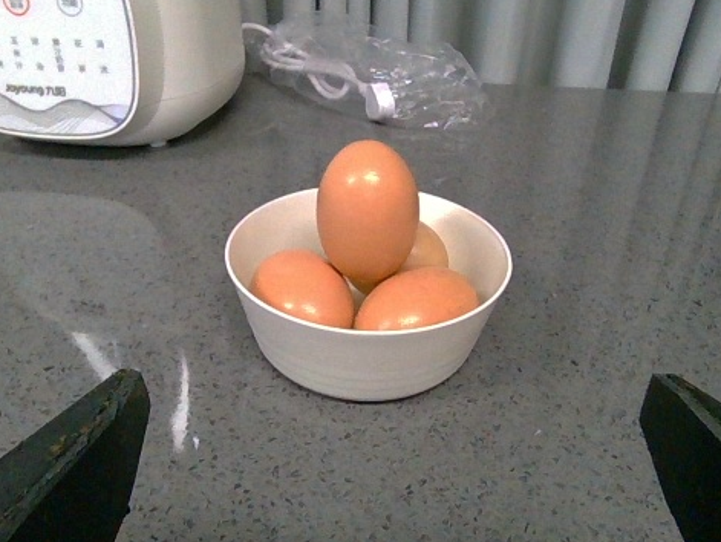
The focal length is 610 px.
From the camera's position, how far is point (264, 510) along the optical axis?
0.199m

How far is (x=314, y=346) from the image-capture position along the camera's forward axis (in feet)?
0.711

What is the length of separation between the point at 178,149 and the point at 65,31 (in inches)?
4.61

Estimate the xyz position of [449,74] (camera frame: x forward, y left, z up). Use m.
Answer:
(0.517, -0.075, 0.168)

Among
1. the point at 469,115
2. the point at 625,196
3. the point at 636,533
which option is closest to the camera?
the point at 636,533

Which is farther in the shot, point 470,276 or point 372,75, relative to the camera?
point 372,75

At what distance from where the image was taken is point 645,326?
11.52 inches

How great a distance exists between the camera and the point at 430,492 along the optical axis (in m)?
0.208

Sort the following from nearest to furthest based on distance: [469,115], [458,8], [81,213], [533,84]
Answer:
[81,213] → [469,115] → [458,8] → [533,84]

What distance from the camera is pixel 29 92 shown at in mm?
396

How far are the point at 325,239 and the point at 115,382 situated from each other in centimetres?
15.9

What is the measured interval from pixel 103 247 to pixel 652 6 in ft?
1.924

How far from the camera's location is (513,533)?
19.6 centimetres

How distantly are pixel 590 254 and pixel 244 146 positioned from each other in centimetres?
26.9

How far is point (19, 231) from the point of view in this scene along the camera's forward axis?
0.347 metres

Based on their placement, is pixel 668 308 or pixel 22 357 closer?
pixel 22 357

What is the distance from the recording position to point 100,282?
0.306 metres

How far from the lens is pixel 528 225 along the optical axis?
0.379 metres

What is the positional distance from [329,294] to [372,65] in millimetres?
344

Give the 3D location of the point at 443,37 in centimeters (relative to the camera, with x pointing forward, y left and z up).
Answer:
(63.8, -8.7, 24.6)

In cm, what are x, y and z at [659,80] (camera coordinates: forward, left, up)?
(65.5, -31.9, 20.4)

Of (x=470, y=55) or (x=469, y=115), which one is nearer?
(x=469, y=115)

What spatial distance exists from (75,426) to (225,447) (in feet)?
0.478
